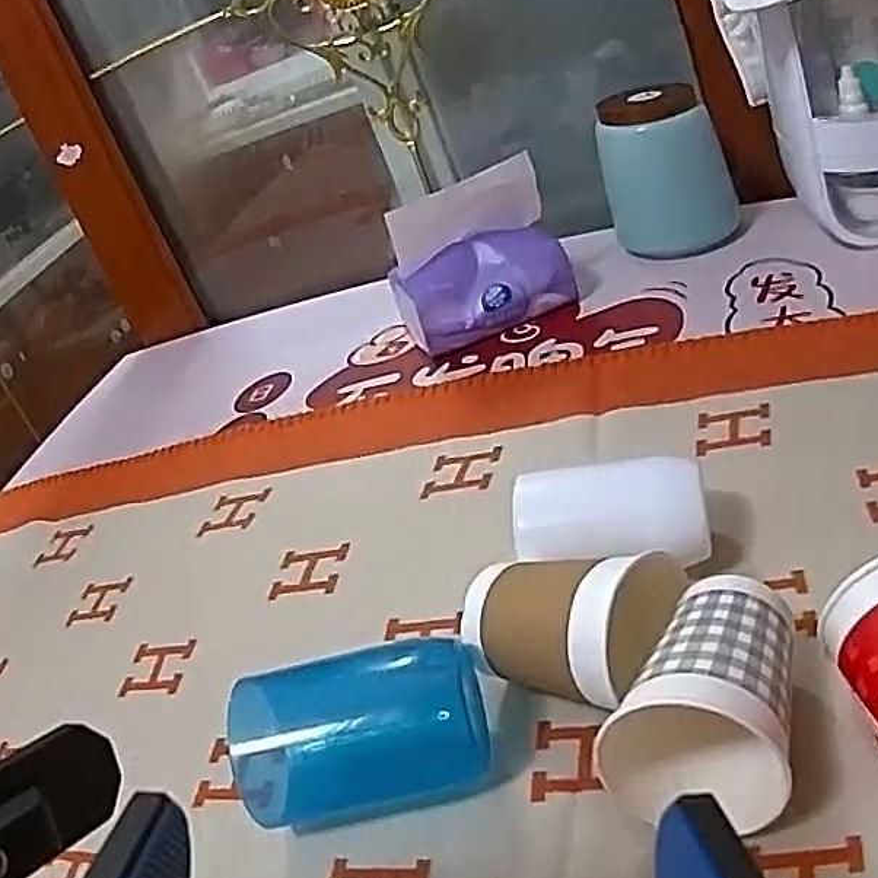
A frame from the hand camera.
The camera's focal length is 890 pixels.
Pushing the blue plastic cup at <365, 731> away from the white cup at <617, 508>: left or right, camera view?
left
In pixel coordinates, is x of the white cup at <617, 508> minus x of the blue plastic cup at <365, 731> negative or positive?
positive
